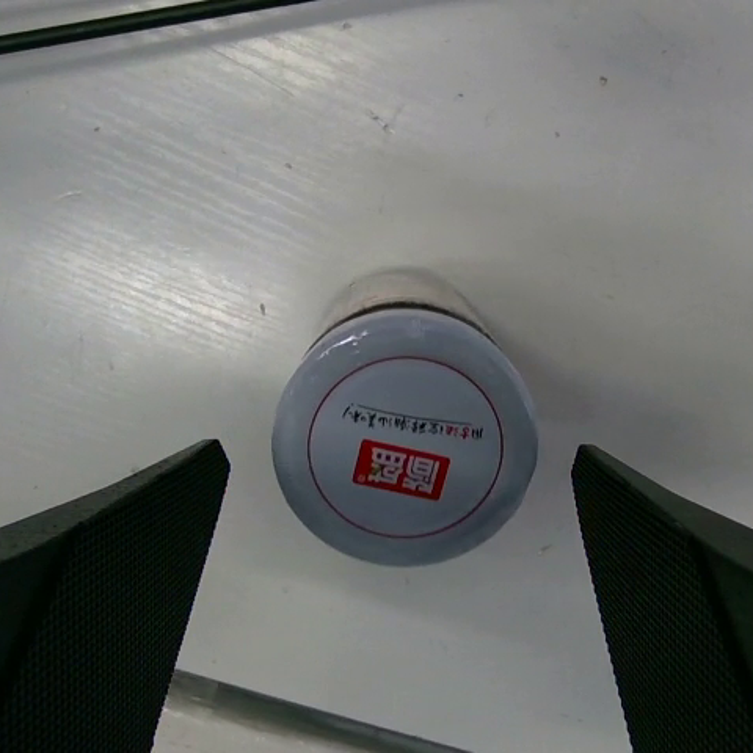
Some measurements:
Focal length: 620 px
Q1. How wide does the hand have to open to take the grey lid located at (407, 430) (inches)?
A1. 2.3 inches

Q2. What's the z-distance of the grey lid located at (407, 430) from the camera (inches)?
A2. 5.4 inches

